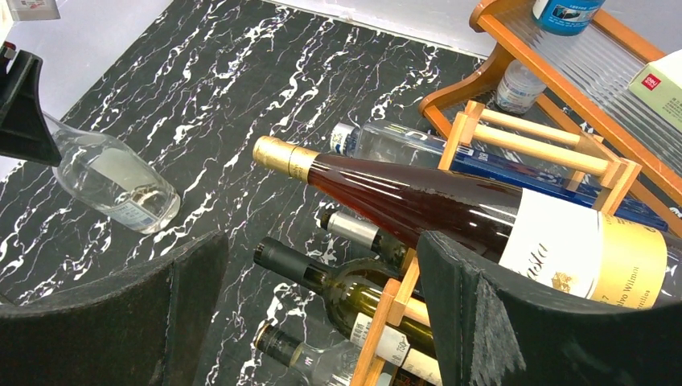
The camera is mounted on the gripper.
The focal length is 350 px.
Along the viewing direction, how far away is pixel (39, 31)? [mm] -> about 621mm
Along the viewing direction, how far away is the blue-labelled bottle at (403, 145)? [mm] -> about 345mm
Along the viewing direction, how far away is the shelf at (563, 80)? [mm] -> about 357mm
